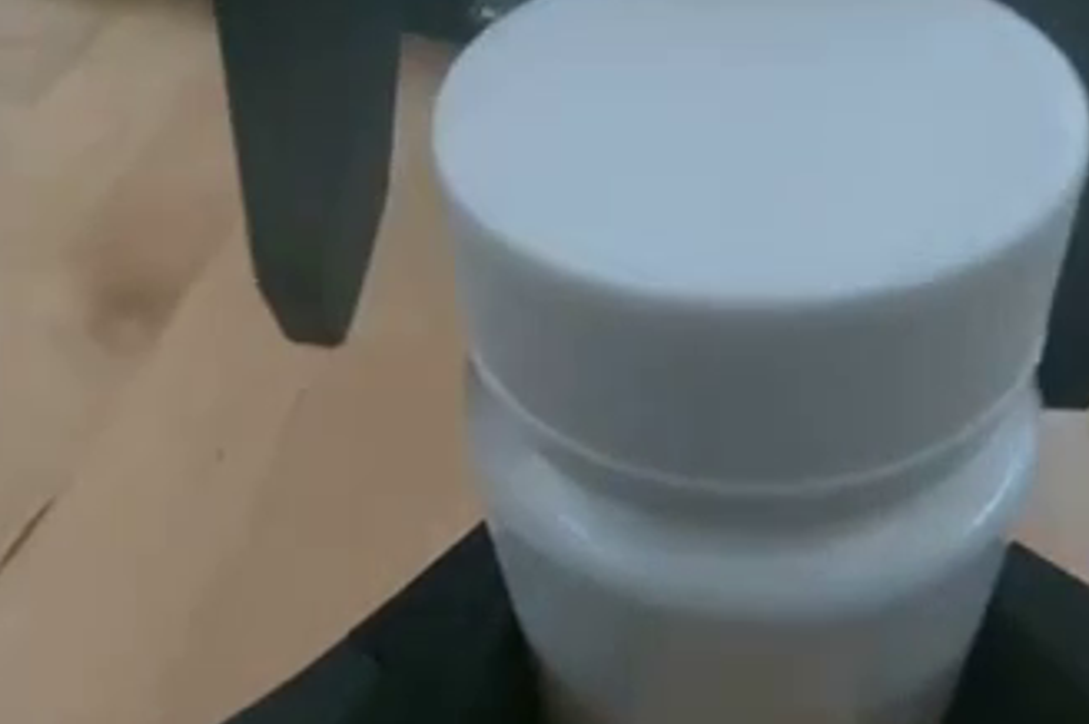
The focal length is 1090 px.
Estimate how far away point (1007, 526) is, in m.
0.07
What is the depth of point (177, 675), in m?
0.26
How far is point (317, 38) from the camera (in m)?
0.08
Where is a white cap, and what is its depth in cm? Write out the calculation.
Position in the image: (765, 134)
Edges: (453, 219), (1067, 219)
Size in the image = 1067 − 453 = 614 px
Real size ≈ 3.3 cm
Depth = focal length × real size ÷ size in the image = 1090 × 3.3 ÷ 614 = 5.9 cm
